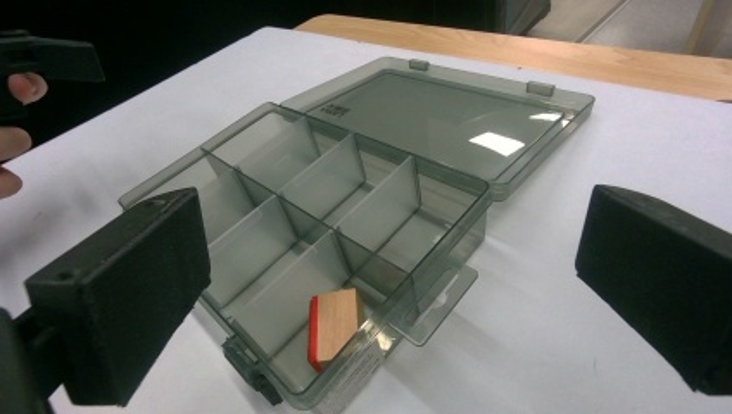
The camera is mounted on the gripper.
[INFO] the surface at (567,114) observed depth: 27.3 cm.
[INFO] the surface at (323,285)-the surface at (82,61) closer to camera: The surface at (323,285).
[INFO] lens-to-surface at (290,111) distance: 27.7 cm.
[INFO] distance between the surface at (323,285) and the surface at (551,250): 12.2 cm.
